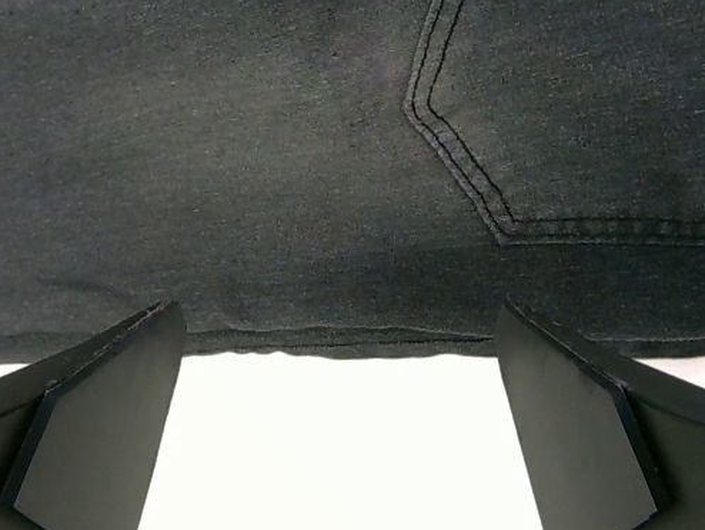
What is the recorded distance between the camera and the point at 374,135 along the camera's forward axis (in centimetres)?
21.0

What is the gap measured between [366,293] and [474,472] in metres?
0.09

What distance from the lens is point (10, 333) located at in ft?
0.96

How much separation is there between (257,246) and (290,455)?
101 mm

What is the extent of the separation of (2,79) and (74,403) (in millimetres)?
224

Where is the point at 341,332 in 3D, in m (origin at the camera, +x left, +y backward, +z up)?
(0.005, -0.240, -0.028)

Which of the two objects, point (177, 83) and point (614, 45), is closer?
point (614, 45)

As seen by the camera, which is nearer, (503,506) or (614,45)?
(614,45)

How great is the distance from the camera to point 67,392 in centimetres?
8.8

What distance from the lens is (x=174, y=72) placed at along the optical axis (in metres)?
0.23

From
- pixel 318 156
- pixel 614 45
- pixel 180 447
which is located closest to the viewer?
pixel 614 45

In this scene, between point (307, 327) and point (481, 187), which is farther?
point (307, 327)

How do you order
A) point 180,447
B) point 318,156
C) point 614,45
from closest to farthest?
point 614,45, point 318,156, point 180,447

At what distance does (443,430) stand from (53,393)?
18.5 centimetres

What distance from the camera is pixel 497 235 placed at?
205 millimetres

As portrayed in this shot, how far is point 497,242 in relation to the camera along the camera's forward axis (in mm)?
205

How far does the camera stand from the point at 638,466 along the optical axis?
8.0 centimetres

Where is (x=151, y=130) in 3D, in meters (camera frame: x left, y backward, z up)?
(0.088, -0.241, 0.059)

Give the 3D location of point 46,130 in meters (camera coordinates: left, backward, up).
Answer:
(0.144, -0.256, 0.063)

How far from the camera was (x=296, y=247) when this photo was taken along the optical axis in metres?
0.24

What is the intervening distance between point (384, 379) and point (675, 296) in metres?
0.12

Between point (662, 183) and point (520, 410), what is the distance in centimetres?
10.1

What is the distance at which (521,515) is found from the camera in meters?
0.24
